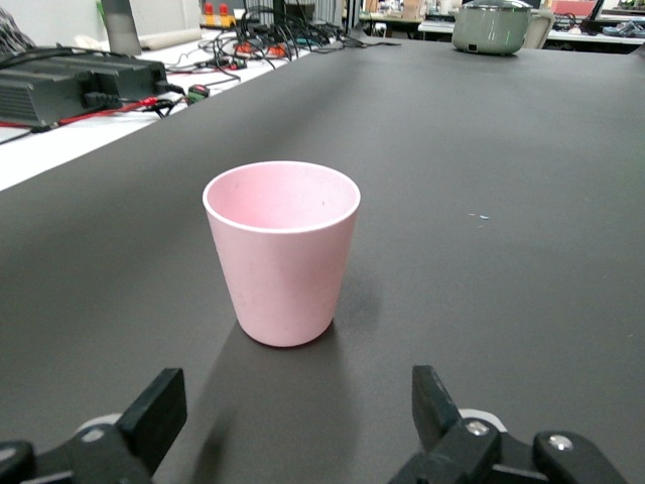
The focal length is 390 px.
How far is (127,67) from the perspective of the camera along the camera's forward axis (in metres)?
0.61

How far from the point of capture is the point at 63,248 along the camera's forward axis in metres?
0.29

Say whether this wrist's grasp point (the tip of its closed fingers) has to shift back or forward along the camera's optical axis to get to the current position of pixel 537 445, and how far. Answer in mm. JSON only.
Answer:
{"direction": "back", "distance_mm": 61}

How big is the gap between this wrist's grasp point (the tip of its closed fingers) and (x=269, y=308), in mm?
46

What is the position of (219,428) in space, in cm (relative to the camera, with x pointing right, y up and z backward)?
(-4.8, -8.1, -17.3)

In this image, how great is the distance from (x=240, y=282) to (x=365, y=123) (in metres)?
0.45

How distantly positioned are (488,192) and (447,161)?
8.3 centimetres

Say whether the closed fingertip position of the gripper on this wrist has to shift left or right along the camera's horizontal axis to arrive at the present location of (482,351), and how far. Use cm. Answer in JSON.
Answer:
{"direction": "right", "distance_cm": 9.7}

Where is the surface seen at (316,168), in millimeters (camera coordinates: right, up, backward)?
(-5, 43, -217)

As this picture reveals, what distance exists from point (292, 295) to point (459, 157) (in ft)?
1.18

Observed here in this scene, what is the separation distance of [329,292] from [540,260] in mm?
187

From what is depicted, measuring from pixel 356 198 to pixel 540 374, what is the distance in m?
0.14

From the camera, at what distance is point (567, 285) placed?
0.27m

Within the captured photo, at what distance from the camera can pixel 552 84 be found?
2.992 ft

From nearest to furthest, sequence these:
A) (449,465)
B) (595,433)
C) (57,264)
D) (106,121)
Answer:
(449,465) → (595,433) → (57,264) → (106,121)

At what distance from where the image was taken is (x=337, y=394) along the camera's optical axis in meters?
0.19

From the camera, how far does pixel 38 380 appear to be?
190mm

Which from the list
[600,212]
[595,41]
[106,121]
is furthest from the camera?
[595,41]

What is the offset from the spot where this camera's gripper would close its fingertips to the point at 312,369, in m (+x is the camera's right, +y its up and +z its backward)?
(0.004, -0.002, -0.039)

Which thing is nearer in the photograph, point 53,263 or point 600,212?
point 53,263

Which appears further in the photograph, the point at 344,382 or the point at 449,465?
the point at 344,382

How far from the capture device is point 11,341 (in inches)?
8.29

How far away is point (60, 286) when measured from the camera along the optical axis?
0.819ft

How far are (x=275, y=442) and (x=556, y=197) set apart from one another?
363 millimetres

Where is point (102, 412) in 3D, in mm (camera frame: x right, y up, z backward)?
(-102, -76, -177)

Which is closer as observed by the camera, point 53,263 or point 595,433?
point 595,433

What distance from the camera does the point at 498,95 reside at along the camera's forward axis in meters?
0.78
